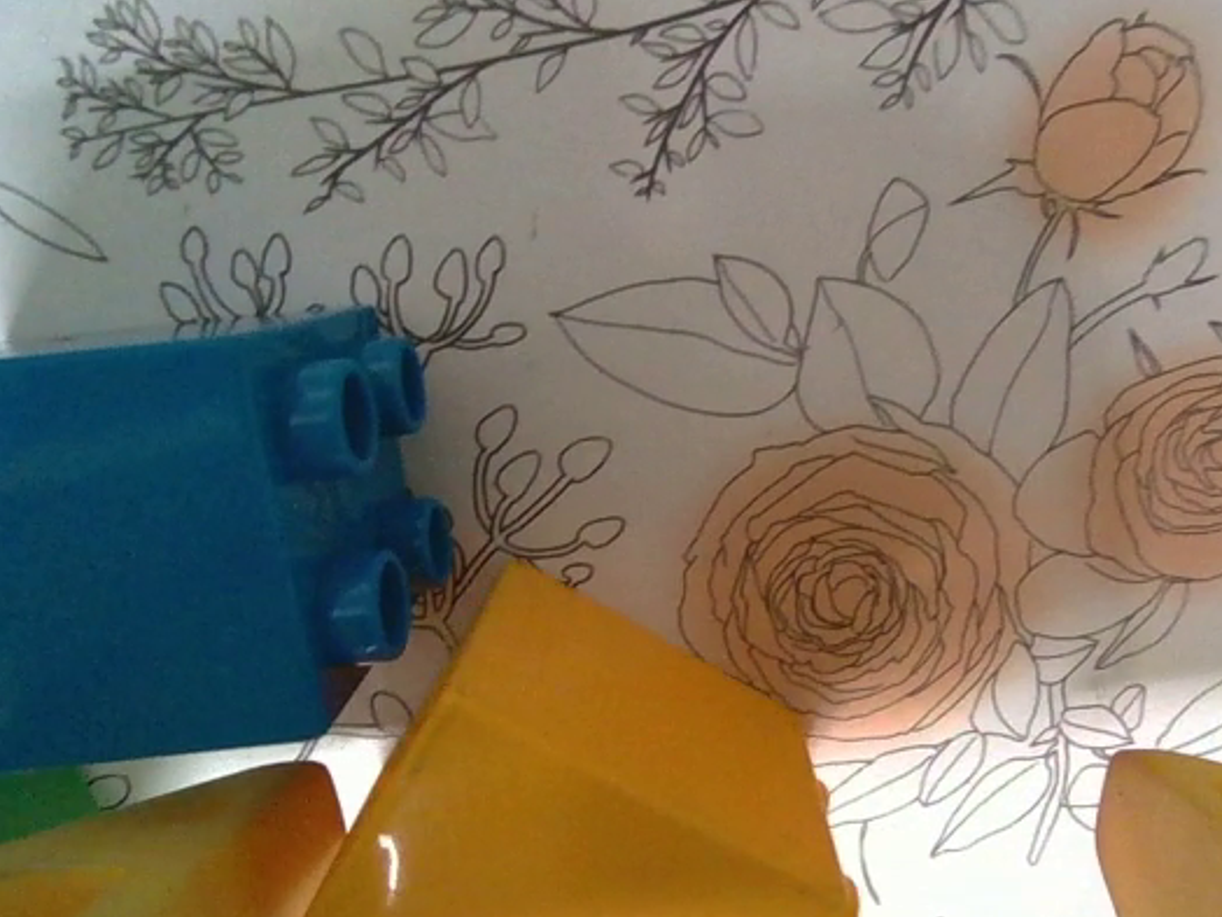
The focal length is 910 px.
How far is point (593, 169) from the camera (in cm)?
9.1
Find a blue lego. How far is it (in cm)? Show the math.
Pixel: (169, 528)
Edge pixels: (170, 343), (215, 747)
Size in the image = sqrt((215 - 170)^2 + (747 - 343)^2) = 406 px
Physical size ≈ 3.1 cm
Distance = focal length * physical size / size in the image = 910 * 3.1 / 406 = 6.9 cm
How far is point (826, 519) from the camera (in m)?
0.10
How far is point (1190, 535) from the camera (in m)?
0.10
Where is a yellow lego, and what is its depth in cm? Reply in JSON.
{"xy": [577, 829], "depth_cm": 7.2}
